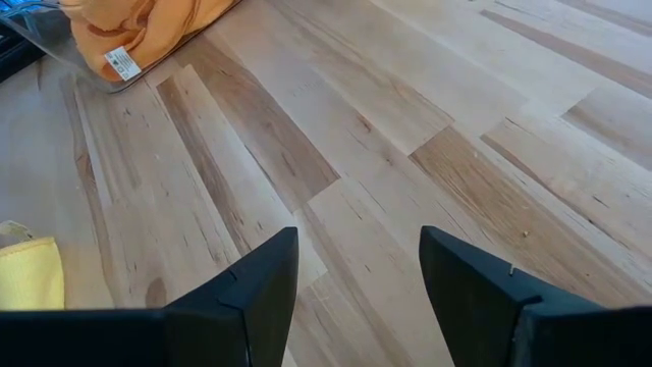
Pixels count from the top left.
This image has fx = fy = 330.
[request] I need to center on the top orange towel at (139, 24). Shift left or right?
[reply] left
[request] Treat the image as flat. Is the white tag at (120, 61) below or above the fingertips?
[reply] above
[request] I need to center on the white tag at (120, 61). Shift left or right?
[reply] left
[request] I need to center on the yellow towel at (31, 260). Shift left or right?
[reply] left
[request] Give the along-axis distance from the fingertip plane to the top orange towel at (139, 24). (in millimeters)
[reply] around 278 millimeters
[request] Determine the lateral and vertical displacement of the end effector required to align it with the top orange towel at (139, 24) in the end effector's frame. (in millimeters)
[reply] left: 212 millimeters / up: 91 millimeters
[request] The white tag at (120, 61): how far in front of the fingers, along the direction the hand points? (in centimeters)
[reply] around 27.0 centimeters
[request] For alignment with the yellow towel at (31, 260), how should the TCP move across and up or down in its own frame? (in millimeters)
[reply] left: 224 millimeters / down: 75 millimeters
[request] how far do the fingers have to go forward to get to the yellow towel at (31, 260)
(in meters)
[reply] around 0.101 meters
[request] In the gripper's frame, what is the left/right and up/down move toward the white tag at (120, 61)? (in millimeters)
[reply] left: 234 millimeters / up: 56 millimeters
